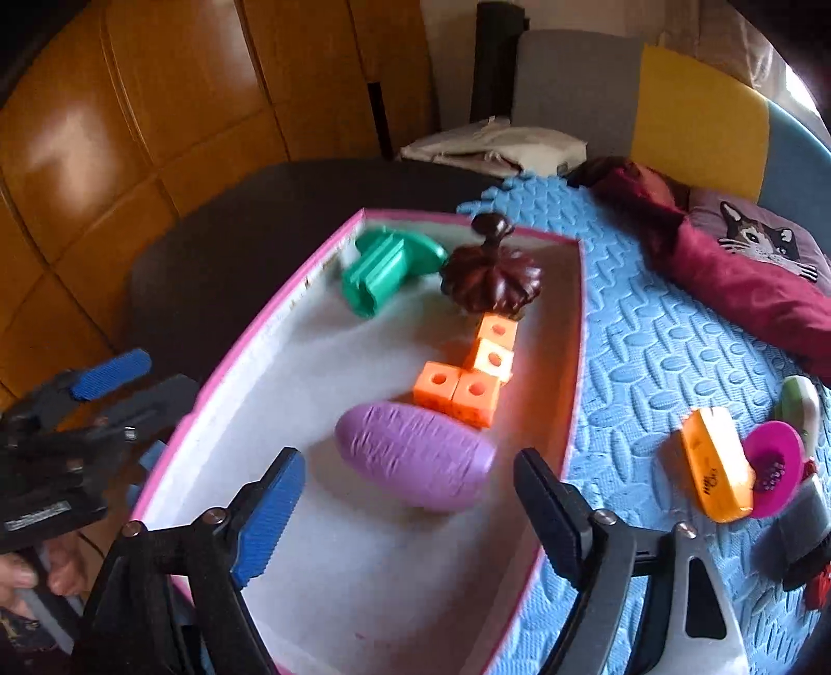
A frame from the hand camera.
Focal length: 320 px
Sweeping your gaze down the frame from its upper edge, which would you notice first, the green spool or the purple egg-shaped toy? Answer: the green spool
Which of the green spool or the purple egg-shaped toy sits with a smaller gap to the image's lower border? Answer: the purple egg-shaped toy
